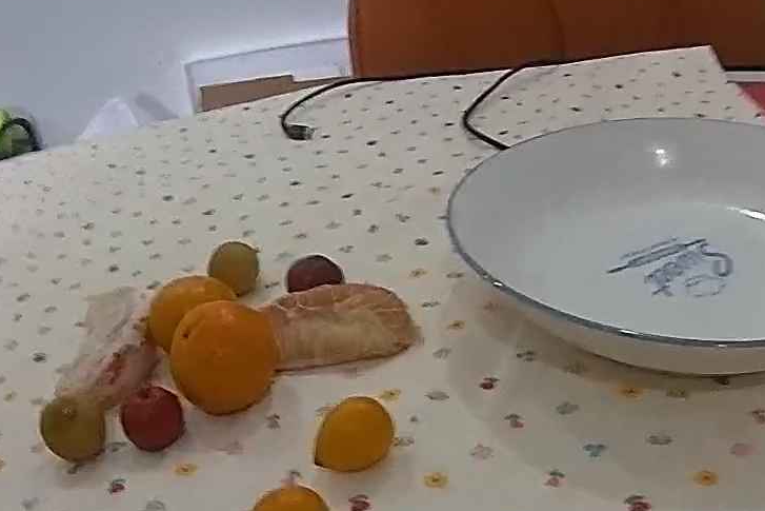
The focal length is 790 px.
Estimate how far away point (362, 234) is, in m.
0.393
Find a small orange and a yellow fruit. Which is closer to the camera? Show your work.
Small orange: pixel (225, 359), depth ≈ 28.2 cm
Yellow fruit: pixel (354, 435), depth ≈ 25.1 cm
Depths: 25.1 < 28.2
Closer: yellow fruit
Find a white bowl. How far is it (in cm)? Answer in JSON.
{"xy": [663, 244], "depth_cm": 32.6}
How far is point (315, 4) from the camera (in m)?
1.680
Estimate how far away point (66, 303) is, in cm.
41.1
